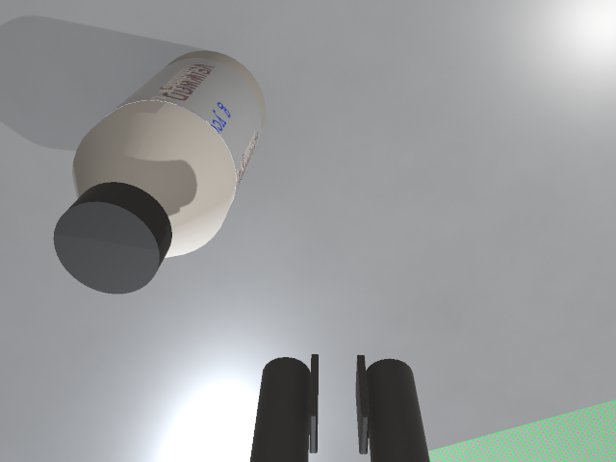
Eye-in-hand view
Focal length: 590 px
Measured in 3D, the distance from the bottle seen at (160,171) to pixel (576,448) is 131.6 cm.
Measured in 3D, the distance from pixel (313,25) to pixel (577,420) is 119.3 cm.
Measured in 3D, the distance from pixel (126,297) to pixel (61,403) is 10.4 cm.
